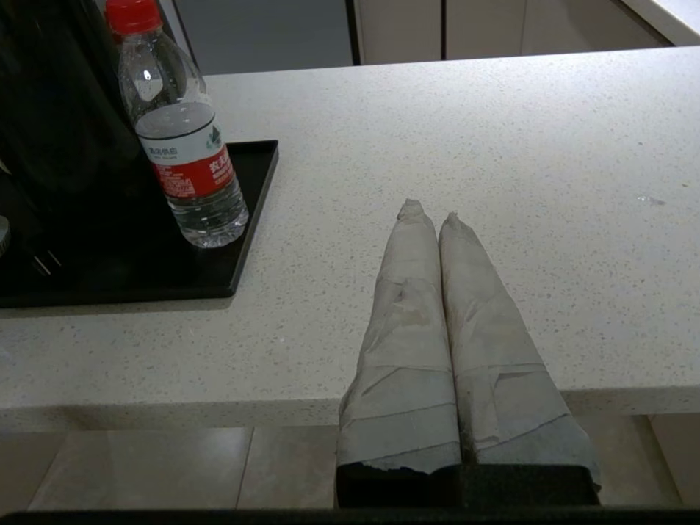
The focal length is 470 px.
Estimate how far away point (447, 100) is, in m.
0.609
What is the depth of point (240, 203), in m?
0.431
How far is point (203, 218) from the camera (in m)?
0.411
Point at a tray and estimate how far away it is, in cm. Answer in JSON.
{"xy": [147, 266], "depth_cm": 41.3}
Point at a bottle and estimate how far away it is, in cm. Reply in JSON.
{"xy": [163, 90], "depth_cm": 34.3}
